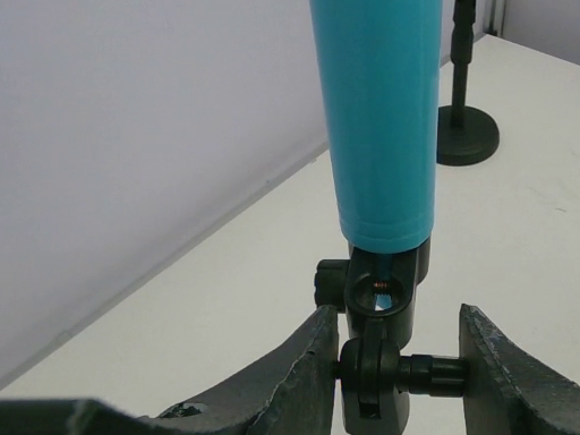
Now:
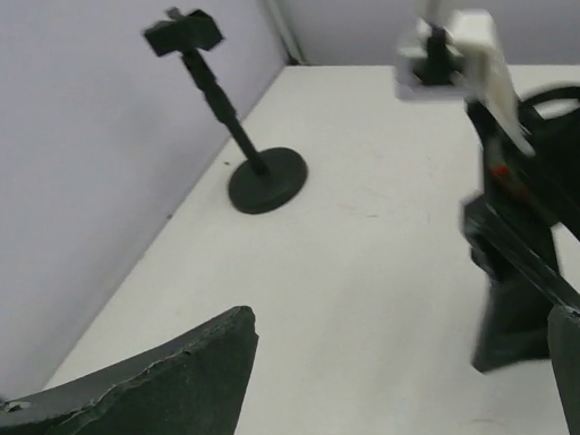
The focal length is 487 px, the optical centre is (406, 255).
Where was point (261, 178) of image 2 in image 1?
[453, 130]
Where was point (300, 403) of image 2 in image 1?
hidden
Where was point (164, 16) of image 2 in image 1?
out of view
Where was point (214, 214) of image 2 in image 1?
hidden
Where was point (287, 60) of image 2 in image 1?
[486, 28]
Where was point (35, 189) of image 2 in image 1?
[262, 59]
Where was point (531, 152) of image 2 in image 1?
out of view
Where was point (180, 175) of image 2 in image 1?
hidden
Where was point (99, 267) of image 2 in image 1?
[273, 156]
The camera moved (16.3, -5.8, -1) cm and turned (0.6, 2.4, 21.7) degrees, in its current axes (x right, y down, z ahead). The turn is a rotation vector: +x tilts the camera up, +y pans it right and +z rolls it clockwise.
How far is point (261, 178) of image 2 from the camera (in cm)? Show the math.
Match in image 1: (453, 130)
Lens distortion: small
With the camera's turn undone = (453, 130) rotated by (-0.6, -2.4, -21.7) degrees = (385, 131)
Parallax in x = 385 - 261 = 124 px
Pixels from centre = 385 - 406 = -21 px
Depth = (focal length * move right - pixels from centre * move ahead) / parallax = (487 * 16.3 - (-21) * (-1)) / 124 = (7938.1 - 21) / 124 = 7917.1 / 124 = 63.8 cm
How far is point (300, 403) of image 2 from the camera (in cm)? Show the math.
Match in image 1: hidden, so can't triangulate
Estimated depth ≈ 45.3 cm
